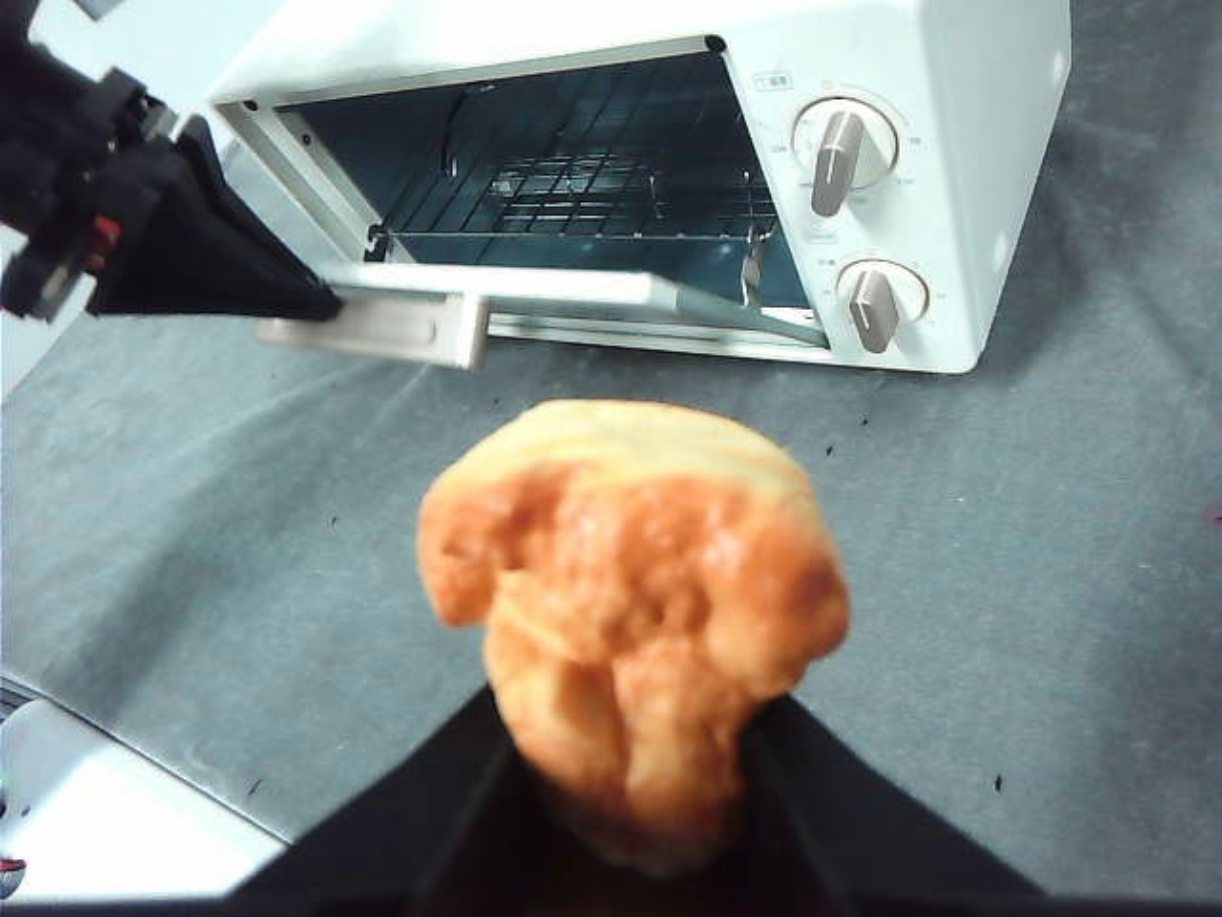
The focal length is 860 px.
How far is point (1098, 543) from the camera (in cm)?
33.9
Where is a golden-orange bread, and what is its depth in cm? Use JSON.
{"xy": [631, 575], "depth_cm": 8.3}
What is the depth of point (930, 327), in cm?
35.6
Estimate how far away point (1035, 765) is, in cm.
30.5
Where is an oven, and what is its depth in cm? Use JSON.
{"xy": [955, 115], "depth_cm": 28.2}
